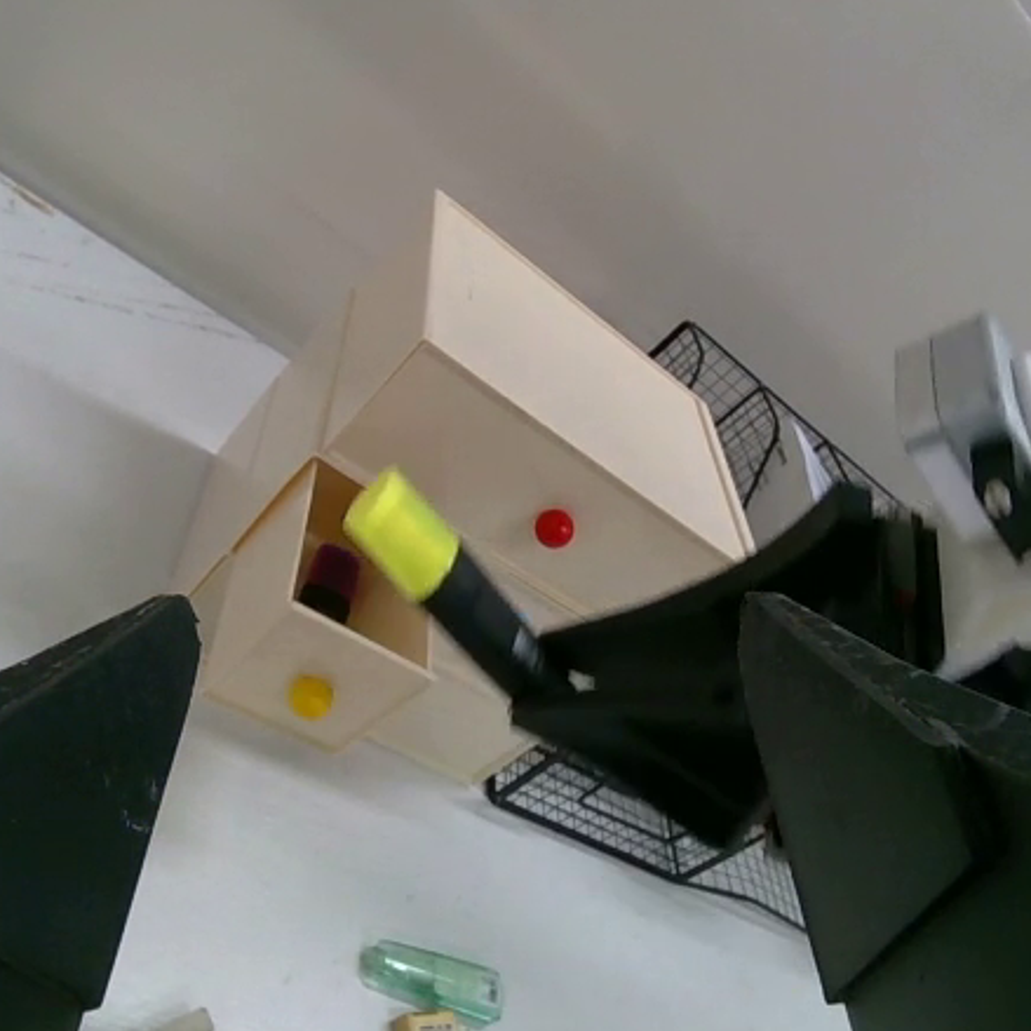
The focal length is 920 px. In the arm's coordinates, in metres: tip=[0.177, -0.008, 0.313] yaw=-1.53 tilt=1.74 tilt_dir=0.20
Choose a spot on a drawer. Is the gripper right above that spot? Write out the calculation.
Drawer: pixel (273, 642)
Going straight down, the gripper lands: left of the image
Gap right in the image ≈ 0.041 m
Gap up in the image ≈ 0.153 m
Image right, in the arm's axes = (cos(yaw), sin(yaw)) = (cos(-1.53), sin(-1.53)) = (0.041, -0.999)
Image up, in the arm's axes = (-sin(yaw), cos(yaw)) = (0.999, 0.041)
Move = gap right · image right + gap up · image up = 0.041 · (0.041, -0.999) + 0.153 · (0.999, 0.041) = (0.155, -0.035) m
New position = tip + move = (0.177, -0.008) + (0.155, -0.035) = (0.332, -0.043) m
Distance to move = √(0.155² + (-0.035)²) = 0.159 m
Lined up (within 0.02 m)? 0.159 ≥ 0.02, so no
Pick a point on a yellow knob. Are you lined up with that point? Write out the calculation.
Yellow knob: pixel (311, 693)
Going straight down, the gripper lands: left of the image
Gap right in the image ≈ 0.068 m
Gap up in the image ≈ 0.150 m
Image right, in the arm's axes = (cos(yaw), sin(yaw)) = (cos(-1.53), sin(-1.53)) = (0.041, -0.999)
Image up, in the arm's axes = (-sin(yaw), cos(yaw)) = (0.999, 0.041)
Move = gap right · image right + gap up · image up = 0.068 · (0.041, -0.999) + 0.150 · (0.999, 0.041) = (0.153, -0.062) m
New position = tip + move = (0.177, -0.008) + (0.153, -0.062) = (0.330, -0.070) m
Distance to move = √(0.153² + (-0.062)²) = 0.165 m
Lined up (within 0.02 m)? 0.165 ≥ 0.02, so no
